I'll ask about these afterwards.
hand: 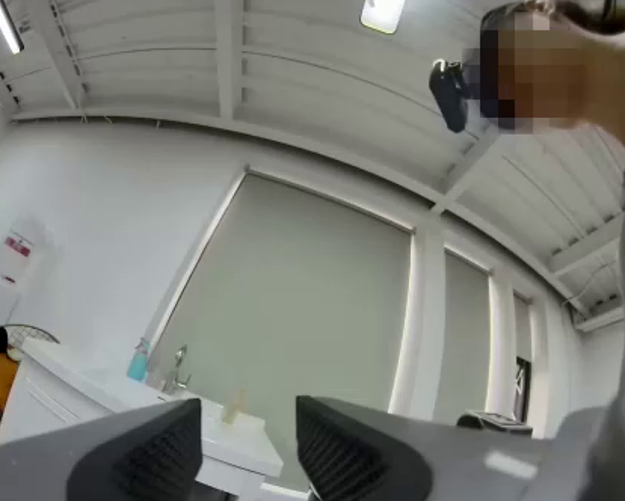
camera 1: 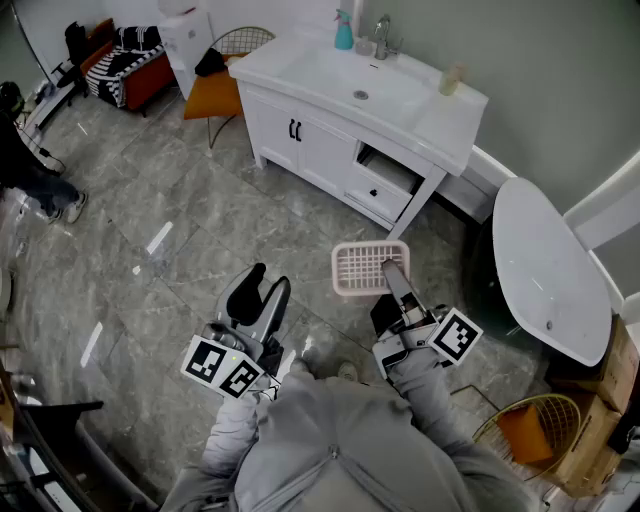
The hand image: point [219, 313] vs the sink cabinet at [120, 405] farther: point [219, 313]
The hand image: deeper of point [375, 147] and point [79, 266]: point [375, 147]
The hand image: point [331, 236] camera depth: 72.1 inches
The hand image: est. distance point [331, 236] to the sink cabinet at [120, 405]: 66.1 inches
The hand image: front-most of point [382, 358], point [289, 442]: point [289, 442]
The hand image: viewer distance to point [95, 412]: 14.7 inches
